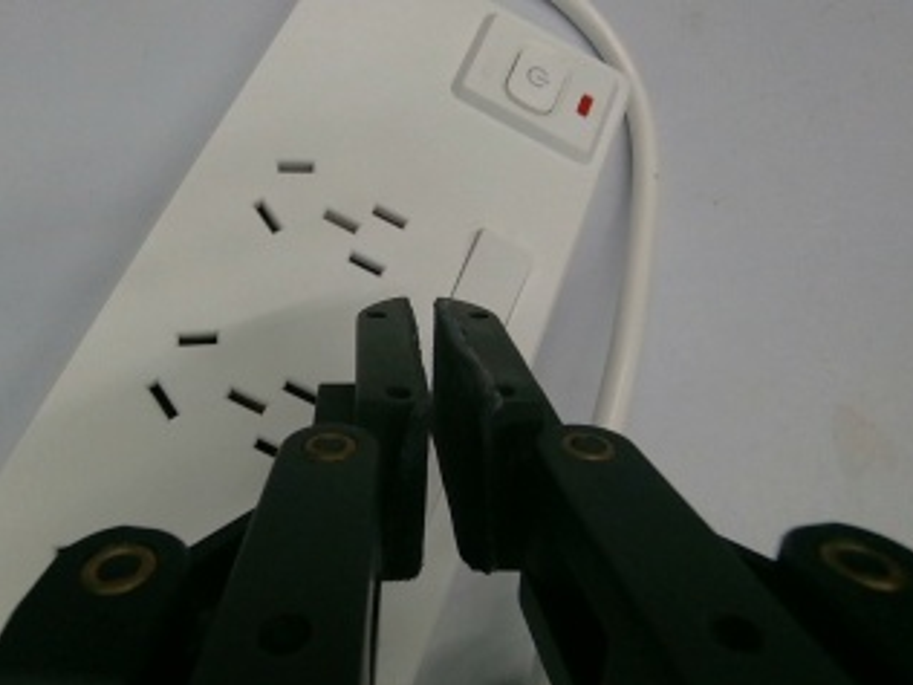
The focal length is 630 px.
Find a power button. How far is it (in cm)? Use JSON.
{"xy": [538, 73], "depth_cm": 15.6}
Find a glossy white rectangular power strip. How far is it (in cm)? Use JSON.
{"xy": [377, 189], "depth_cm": 14.2}
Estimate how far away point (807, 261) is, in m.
0.192
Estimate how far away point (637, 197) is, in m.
0.176
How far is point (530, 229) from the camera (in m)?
0.147
